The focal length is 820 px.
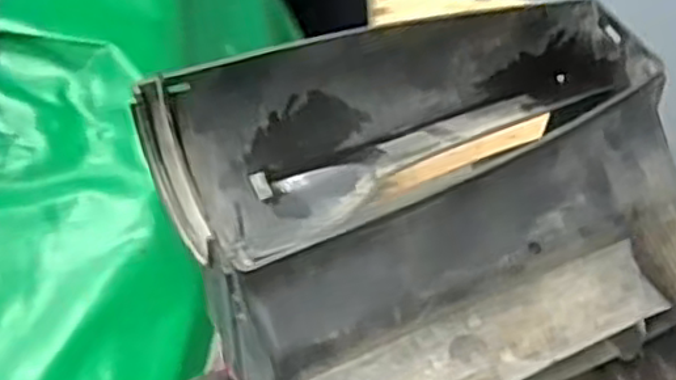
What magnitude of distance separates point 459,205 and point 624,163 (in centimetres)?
8.9

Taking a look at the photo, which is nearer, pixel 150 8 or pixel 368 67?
pixel 368 67

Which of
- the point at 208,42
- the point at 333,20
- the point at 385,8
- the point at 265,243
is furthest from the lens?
the point at 385,8

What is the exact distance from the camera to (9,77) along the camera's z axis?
2.282 feet

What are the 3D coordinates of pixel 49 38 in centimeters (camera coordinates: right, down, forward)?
(-23.4, -12.3, 70.9)

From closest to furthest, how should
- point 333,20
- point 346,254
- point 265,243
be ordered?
point 346,254, point 265,243, point 333,20

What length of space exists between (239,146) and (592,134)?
0.15 meters

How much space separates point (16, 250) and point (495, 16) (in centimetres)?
42.9

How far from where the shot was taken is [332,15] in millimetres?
1261

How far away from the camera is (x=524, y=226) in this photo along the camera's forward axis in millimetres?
320

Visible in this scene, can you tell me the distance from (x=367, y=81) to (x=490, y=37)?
62 millimetres

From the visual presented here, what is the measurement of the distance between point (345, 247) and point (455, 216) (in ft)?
0.15

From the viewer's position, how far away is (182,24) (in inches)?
30.61

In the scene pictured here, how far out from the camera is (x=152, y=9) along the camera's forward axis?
29.74 inches

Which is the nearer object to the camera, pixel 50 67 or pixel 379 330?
pixel 379 330

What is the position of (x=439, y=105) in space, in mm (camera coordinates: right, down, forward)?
(48, -40, 388)

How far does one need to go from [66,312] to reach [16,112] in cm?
17.2

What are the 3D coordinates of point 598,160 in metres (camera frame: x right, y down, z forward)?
(0.111, -0.013, 0.341)

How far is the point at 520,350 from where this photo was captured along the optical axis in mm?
310

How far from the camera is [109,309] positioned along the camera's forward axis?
2.077ft

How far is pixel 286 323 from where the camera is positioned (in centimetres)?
28.5

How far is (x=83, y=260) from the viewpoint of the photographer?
2.117 ft

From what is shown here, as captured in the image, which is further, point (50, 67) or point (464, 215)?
point (50, 67)
